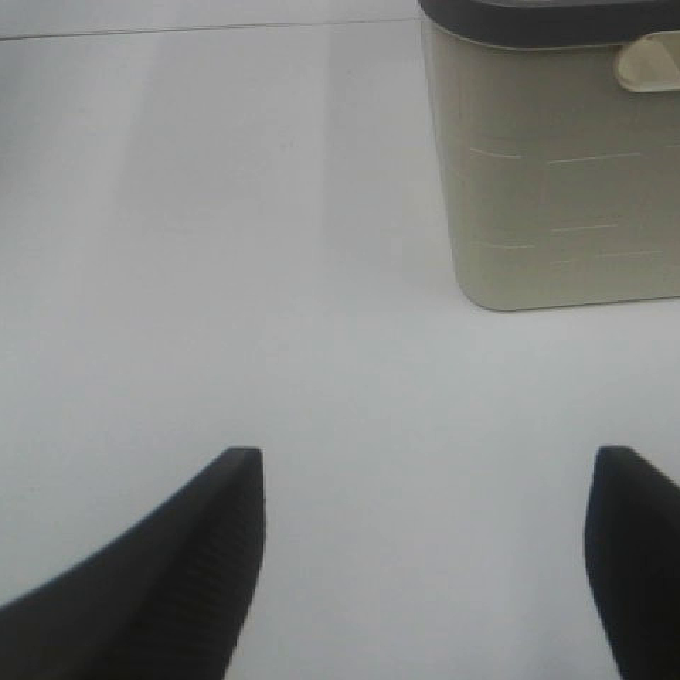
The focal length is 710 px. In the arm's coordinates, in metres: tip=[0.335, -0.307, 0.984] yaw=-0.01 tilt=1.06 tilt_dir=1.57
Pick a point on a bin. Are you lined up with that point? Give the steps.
Bin: pixel (639, 197)
Where the gripper would land if it went straight down: below the image
Offset right in the image ≈ 0.112 m
Offset up in the image ≈ 0.222 m
Image right, in the arm's axes = (cos(yaw), sin(yaw)) = (cos(-0.01), sin(-0.01)) = (1.000, -0.010)
Image up, in the arm's axes = (-sin(yaw), cos(yaw)) = (0.010, 1.000)
Move = offset right * image right + offset up * image up = 0.112 * (1.000, -0.010) + 0.222 * (0.010, 1.000) = (0.114, 0.221) m
Target = tip + move = (0.335, -0.307) + (0.114, 0.221) = (0.449, -0.086) m
Length of the move = sqrt(0.114^2 + 0.221^2) = 0.249 m
Lined up (within 0.02 m)? 0.249 >= 0.02, so no
